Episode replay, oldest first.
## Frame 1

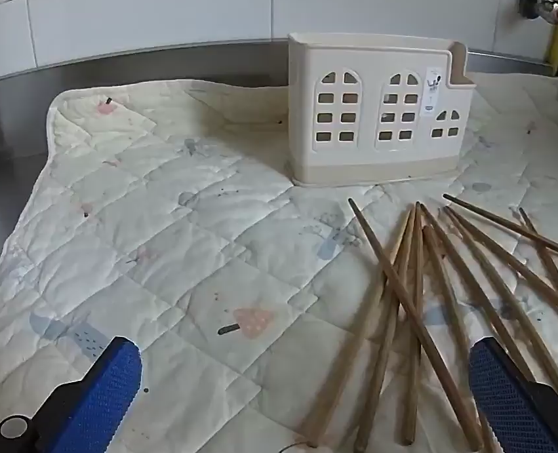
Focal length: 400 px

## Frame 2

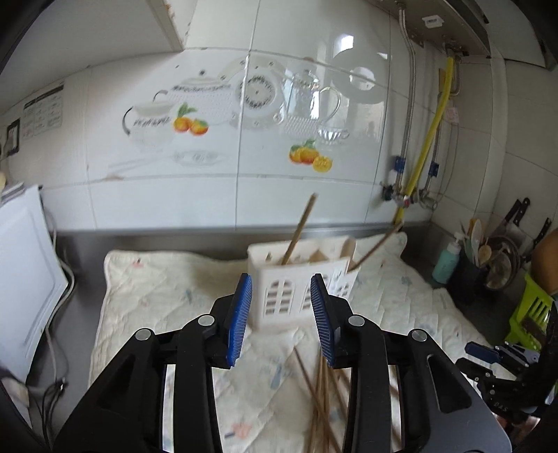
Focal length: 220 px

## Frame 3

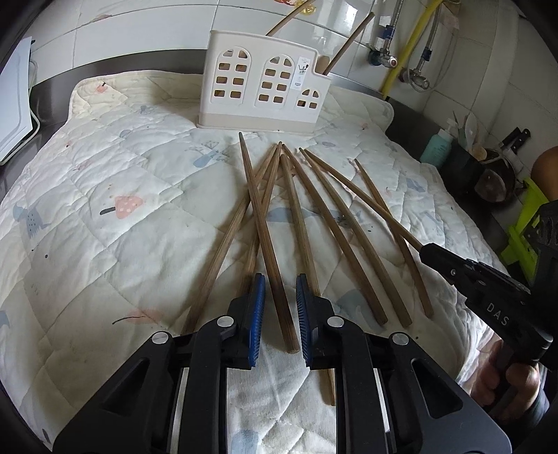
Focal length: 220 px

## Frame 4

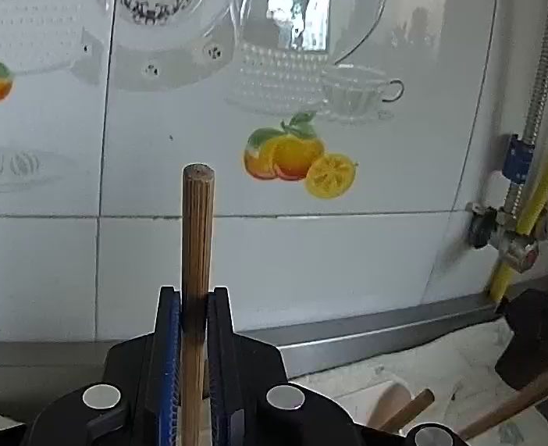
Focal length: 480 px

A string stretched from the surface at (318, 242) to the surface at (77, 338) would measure eight inches.
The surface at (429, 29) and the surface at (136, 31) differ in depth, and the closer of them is the surface at (136, 31).
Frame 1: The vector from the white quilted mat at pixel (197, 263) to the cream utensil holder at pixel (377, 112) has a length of eight inches.
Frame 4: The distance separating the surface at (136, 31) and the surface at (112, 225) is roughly five inches.
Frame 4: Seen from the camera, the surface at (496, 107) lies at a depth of seventeen inches.
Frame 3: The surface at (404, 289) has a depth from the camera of six inches.
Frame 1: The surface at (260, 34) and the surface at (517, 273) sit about sixteen inches from each other.
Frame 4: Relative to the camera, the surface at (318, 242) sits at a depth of sixteen inches.
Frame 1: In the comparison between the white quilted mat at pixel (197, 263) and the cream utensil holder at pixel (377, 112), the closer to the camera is the white quilted mat.
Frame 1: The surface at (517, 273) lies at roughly twelve inches from the camera.
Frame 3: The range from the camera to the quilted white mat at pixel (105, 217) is five inches.
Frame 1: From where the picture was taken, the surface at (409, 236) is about thirteen inches away.
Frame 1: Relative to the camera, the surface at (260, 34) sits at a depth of nineteen inches.
